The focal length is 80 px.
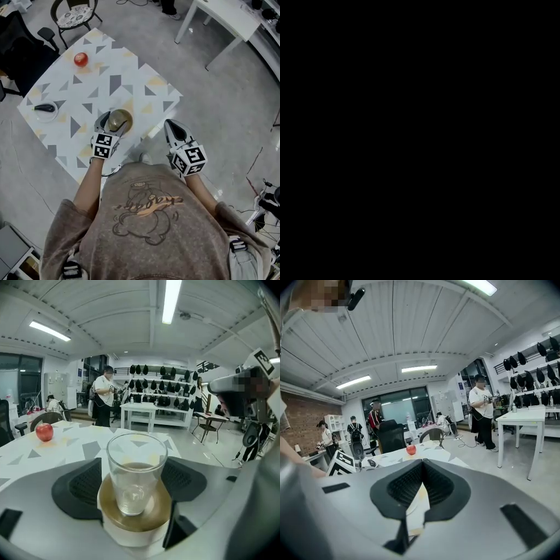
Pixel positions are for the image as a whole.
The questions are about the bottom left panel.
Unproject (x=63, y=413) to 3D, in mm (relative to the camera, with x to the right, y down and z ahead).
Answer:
(-2227, -193, 1836)

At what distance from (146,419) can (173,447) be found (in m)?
2.448

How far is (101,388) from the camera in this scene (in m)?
1.389

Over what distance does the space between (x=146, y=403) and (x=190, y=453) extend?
1374mm

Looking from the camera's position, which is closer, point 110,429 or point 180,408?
point 110,429

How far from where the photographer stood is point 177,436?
2.140 m

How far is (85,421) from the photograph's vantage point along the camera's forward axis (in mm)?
2502

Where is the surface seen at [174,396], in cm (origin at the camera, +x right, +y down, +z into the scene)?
(101.4, -67.8, 231.7)

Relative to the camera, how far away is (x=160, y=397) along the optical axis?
2.406 meters

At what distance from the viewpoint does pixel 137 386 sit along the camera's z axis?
225.1 centimetres

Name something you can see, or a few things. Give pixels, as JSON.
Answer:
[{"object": "clear glass", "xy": [135, 472]}, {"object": "round gold dish", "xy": [146, 517]}]

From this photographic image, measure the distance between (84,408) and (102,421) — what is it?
2.467 metres

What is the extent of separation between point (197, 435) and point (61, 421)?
2.931m

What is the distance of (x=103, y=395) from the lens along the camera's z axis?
1.459 meters

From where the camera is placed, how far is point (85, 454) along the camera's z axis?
222 mm

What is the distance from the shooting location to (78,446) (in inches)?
9.76

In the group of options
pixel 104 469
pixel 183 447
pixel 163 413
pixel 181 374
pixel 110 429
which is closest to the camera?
pixel 104 469

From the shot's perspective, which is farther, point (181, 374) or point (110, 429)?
point (181, 374)
